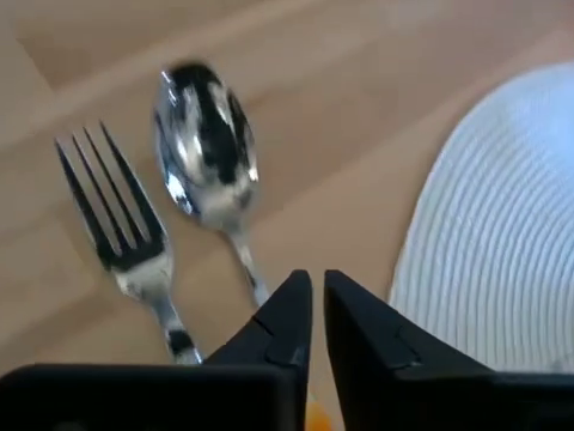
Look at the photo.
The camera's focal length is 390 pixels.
<question>Say how far point <565, 201> is from point <312, 369>. In meters, please.</question>
<answer>0.18 meters.</answer>
<question>Range to point <506, 188>? In meters, please.</question>
<answer>0.22 meters.</answer>
<question>Give the depth of point <69, 52> relative to the camera. In meters, please.</question>
<answer>0.16 meters.</answer>
